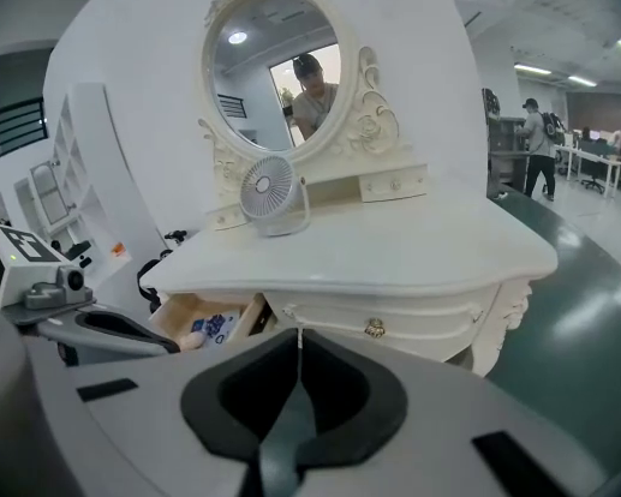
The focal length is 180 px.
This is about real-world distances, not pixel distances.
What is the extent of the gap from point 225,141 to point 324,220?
48.5cm

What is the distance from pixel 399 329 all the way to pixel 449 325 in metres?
0.079

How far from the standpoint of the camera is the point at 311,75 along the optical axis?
1.383ft

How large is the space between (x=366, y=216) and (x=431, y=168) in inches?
11.97

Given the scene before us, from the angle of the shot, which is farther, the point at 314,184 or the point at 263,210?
the point at 314,184

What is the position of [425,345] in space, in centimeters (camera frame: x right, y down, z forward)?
(20.0, 16.8, 26.5)

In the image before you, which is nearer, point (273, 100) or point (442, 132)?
point (442, 132)

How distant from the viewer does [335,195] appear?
0.523 m

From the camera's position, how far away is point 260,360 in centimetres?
7.3

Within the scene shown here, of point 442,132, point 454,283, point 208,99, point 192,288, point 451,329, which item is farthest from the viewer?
point 208,99

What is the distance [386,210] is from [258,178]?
30.2cm

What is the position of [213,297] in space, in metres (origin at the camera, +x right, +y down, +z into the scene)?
(-0.283, 0.144, 0.483)

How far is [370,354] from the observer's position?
3.14 inches

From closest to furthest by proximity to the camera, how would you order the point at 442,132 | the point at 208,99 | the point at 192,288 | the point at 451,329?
the point at 451,329 < the point at 192,288 < the point at 442,132 < the point at 208,99

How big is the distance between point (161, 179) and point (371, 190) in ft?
3.305

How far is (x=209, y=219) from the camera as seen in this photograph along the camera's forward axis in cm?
61.7

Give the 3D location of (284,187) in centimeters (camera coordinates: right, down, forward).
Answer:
(-5.4, -12.5, 35.9)

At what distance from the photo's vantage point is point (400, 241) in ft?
0.929

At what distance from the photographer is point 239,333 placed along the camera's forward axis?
0.961ft

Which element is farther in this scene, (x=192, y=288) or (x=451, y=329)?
(x=192, y=288)

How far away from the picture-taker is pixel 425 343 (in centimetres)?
26.2

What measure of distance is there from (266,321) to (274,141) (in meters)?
0.565

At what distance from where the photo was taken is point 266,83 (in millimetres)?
464
